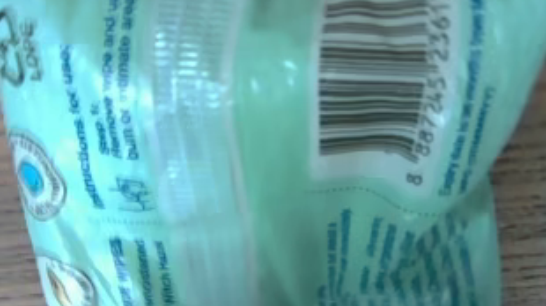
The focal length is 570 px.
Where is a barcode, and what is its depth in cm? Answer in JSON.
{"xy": [388, 23], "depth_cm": 6.6}
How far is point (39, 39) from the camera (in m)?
0.069
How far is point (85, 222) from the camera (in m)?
0.077
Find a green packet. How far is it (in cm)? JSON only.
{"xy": [270, 53], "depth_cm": 6.5}
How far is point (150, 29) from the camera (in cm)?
6.7
